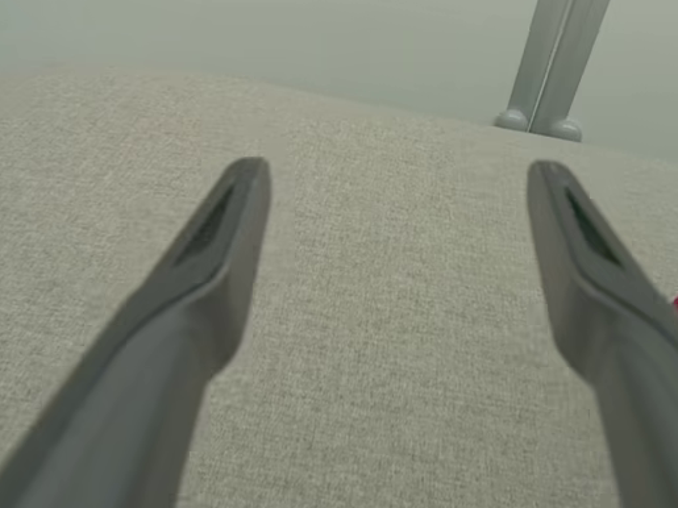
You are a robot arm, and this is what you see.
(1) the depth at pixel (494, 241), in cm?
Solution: 32.7
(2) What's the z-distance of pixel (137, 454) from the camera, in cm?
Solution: 6.7
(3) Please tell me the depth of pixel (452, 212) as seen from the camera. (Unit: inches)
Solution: 13.4
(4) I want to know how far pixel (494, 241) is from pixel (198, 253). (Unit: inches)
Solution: 10.2
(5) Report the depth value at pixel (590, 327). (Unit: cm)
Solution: 8.3
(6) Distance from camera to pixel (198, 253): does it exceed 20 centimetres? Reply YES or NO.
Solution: NO
